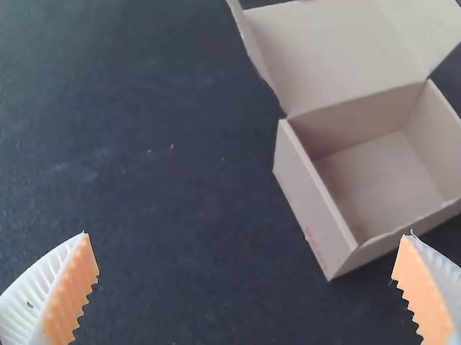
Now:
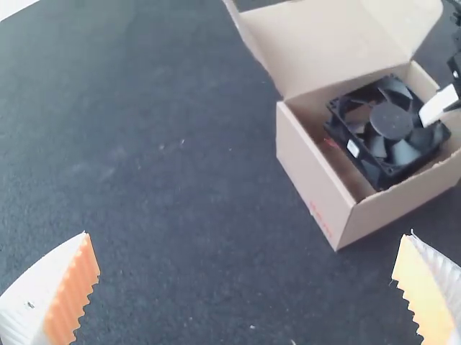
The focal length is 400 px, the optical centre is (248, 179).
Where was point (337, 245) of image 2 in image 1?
[332, 277]
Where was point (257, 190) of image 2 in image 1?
[249, 207]
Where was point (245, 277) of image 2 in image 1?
[231, 303]
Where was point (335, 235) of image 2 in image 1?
[331, 268]
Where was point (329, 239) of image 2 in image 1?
[323, 269]
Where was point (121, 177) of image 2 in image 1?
[104, 182]
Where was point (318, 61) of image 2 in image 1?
[328, 74]
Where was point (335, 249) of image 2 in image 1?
[328, 279]
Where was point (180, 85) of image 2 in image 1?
[172, 80]
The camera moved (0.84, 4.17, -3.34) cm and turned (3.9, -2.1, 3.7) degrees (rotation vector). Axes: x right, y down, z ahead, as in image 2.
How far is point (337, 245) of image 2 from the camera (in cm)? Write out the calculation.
In image 1: (332, 277)
Lens distortion: too large to triangulate
Depth ≈ 35.9 cm
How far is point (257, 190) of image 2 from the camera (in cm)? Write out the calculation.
In image 1: (249, 207)
Lens distortion: small
Without the rotation = (249, 207) rotated by (-3.9, 2.1, -3.7) degrees = (266, 234)
Parallax in y = 234 - 190 = 44 px
Pixels from centre = 234 - 179 = 55 px
Depth = (focal length × move down - pixels from centre × move ahead) / parallax = (400 × 4.17 - 55 × (-3.34)) / 44 = (1668 - (-183.7)) / 44 = 1851.7 / 44 = 42.1 cm
